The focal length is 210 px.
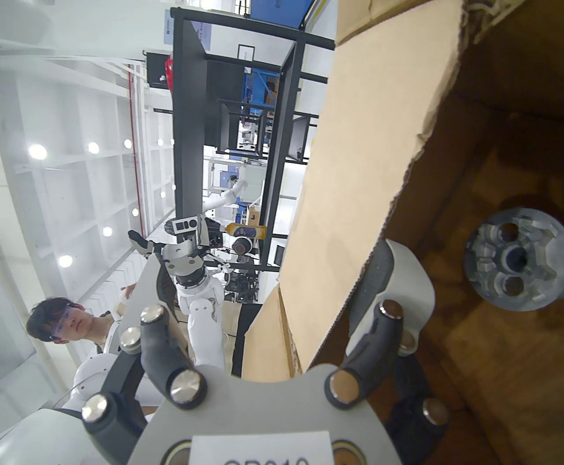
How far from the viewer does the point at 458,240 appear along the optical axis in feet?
0.628

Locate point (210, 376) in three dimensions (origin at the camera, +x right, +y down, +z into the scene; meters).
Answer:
(-0.019, 0.040, 0.063)

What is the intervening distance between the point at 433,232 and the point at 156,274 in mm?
254

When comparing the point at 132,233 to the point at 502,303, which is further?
the point at 132,233

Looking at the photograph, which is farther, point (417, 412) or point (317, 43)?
point (317, 43)

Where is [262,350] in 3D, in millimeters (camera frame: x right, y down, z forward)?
(-14, 130, 253)

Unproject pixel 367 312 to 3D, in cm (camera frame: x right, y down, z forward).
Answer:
(3.3, 2.6, 7.5)

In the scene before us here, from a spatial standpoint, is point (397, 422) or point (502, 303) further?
point (502, 303)

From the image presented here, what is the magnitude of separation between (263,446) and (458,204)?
24.3cm

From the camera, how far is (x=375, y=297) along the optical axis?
0.077 metres

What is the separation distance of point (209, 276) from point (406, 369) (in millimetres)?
447

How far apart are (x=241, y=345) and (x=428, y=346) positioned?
745 millimetres

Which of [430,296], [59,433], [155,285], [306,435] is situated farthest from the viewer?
[59,433]

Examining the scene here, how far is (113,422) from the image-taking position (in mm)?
59

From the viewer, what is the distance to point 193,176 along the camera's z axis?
2.707 ft

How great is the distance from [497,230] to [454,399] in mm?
155

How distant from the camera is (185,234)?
459 mm

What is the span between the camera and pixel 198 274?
0.439 m

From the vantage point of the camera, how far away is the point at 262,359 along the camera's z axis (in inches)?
9.62

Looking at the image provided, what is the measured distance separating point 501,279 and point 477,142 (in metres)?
0.136

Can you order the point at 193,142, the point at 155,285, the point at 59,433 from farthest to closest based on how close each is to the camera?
the point at 193,142 → the point at 59,433 → the point at 155,285

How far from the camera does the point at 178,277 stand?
431mm

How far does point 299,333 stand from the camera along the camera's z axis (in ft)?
0.631
